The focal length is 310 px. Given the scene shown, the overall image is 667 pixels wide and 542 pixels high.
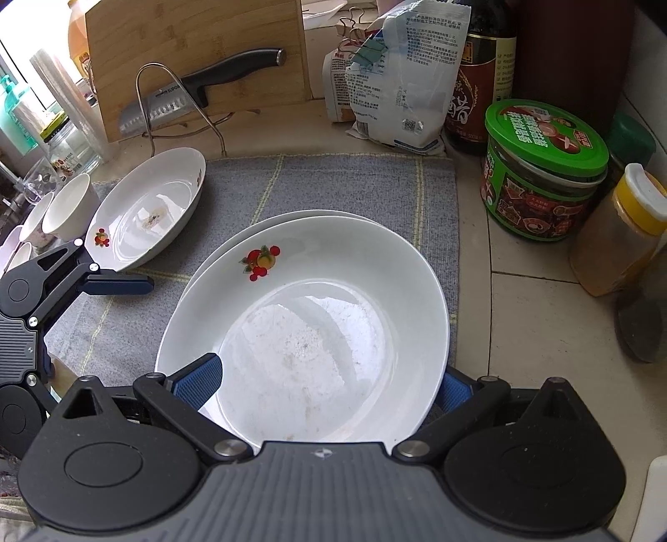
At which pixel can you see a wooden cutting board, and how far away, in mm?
(196, 54), 263 mm

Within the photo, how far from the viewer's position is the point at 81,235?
1.147 ft

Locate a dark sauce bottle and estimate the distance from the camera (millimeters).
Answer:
(480, 79), 189 millimeters

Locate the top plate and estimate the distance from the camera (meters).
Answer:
(317, 317), 0.177 meters

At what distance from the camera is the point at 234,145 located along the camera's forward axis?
35.6 cm

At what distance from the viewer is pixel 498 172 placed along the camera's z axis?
191 millimetres

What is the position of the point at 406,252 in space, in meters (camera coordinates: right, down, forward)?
(0.042, -0.016, 0.153)

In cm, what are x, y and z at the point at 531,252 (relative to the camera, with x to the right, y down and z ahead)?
(16.5, -2.5, 20.4)

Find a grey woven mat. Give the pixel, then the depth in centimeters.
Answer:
(354, 188), 27.0 centimeters

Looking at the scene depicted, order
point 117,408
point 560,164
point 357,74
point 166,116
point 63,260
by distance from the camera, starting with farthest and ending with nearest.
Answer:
point 166,116, point 357,74, point 63,260, point 560,164, point 117,408

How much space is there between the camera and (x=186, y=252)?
0.28 metres

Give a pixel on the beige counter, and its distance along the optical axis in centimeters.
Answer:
(534,300), 18.6 centimeters

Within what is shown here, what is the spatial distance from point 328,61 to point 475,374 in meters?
0.33

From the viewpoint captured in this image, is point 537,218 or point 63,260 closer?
point 63,260

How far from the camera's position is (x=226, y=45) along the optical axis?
0.25 metres

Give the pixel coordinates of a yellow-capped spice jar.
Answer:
[617, 234]

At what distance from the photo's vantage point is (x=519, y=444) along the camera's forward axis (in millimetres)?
49

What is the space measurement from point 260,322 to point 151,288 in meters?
0.09

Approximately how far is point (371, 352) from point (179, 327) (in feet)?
0.38

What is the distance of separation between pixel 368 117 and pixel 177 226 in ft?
0.70

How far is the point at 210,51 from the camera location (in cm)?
25.8

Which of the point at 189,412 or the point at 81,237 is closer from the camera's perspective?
the point at 189,412

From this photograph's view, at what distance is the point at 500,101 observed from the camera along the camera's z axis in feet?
0.62
